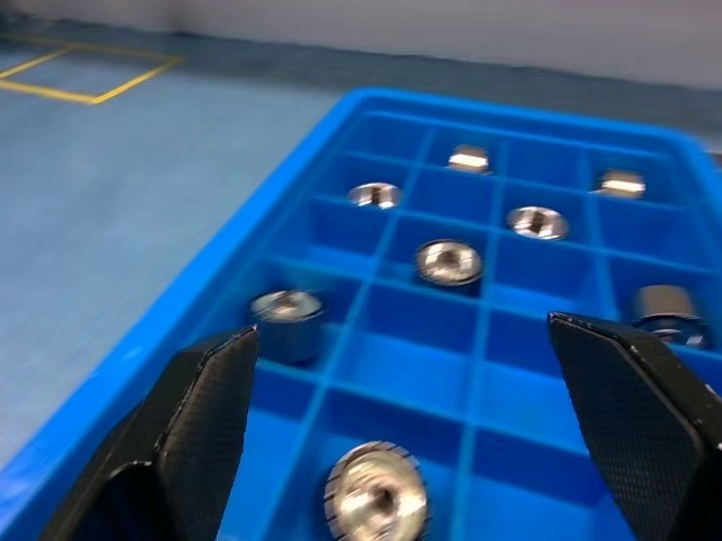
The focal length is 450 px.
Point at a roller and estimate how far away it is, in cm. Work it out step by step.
Pixel: (377, 493)
Opposite edges: (325, 491), (425, 491)
Apparent size = 425 − 325 = 100 px
Physical size ≈ 3.3 cm
Depth = focal length × physical size / apparent size = 450 × 3.3 / 100 = 14.8 cm
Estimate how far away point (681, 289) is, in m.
0.20
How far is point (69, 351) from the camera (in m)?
0.26
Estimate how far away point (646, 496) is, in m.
0.07
